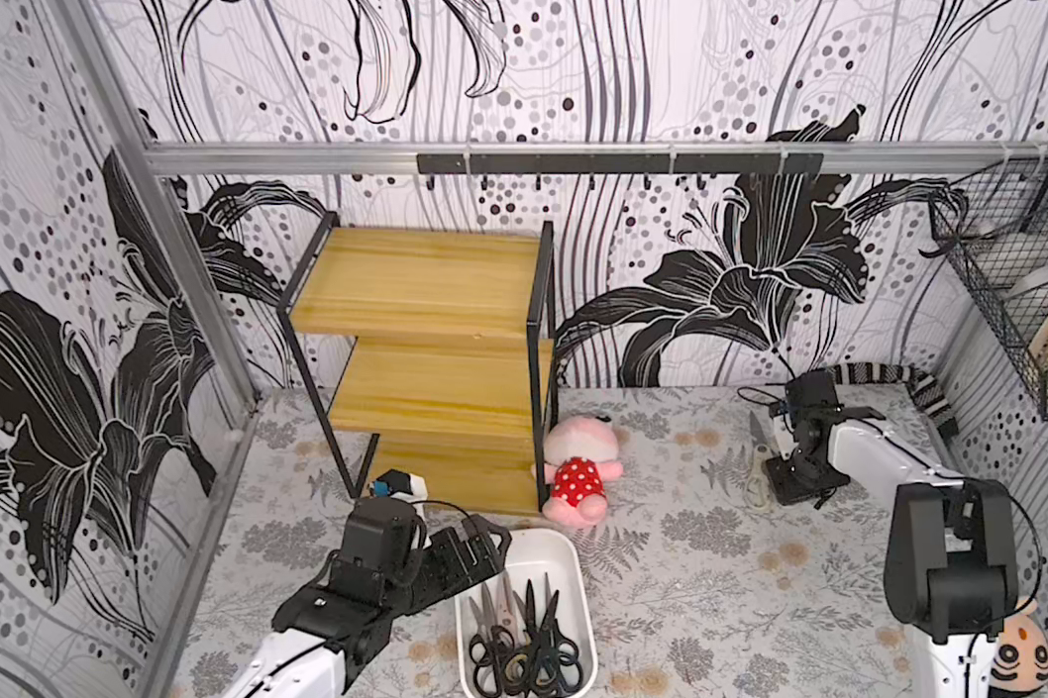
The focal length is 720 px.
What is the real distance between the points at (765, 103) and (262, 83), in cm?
62.2
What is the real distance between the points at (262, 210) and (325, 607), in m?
0.666
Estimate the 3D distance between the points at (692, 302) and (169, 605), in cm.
90.3
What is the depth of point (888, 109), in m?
0.915
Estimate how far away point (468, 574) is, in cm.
73.0
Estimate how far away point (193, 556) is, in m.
1.086
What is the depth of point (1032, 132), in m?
0.939
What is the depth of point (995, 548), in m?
0.631
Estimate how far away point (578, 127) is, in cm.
93.1
